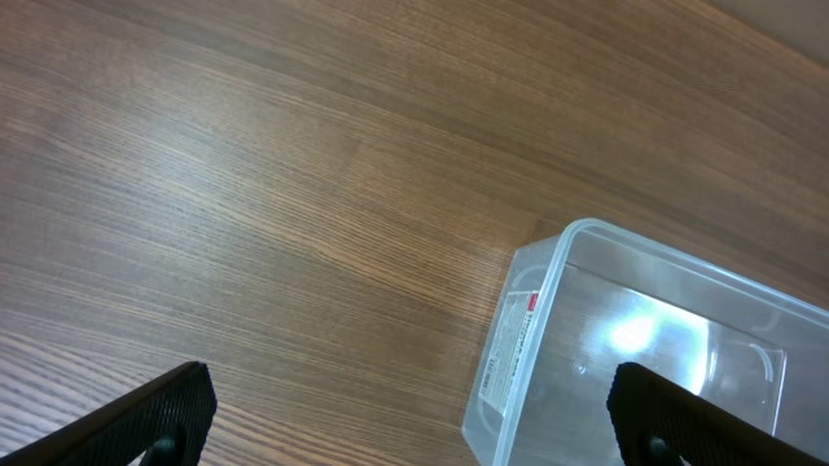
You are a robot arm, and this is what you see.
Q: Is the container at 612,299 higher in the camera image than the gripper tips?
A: Yes.
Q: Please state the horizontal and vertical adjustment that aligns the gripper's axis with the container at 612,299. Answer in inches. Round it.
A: In the gripper's frame, pointing the fingers straight at the container at 612,299 calls for a shift of 7 inches to the right and 6 inches down.
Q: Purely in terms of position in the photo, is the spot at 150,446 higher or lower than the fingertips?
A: The spot at 150,446 is lower in the photo.
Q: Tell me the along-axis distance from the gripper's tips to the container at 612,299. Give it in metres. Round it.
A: 0.23 metres ahead.
